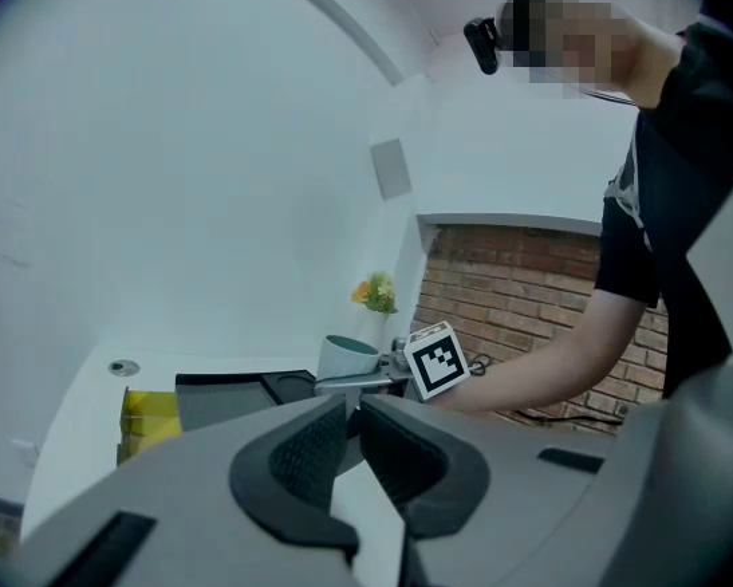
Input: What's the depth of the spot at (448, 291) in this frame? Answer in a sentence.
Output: The camera is 787 mm from the spot at (448, 291).
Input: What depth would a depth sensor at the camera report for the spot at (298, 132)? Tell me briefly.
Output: Around 513 mm.
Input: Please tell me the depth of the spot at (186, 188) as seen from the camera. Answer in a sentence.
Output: That's 345 mm.
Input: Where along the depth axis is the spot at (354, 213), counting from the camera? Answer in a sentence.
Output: It's about 724 mm away.
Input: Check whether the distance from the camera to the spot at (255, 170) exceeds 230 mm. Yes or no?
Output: Yes
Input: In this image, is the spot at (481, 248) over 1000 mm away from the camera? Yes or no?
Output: No
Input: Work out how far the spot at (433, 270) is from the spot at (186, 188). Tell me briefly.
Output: approx 872 mm
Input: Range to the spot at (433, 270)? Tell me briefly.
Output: Roughly 844 mm.
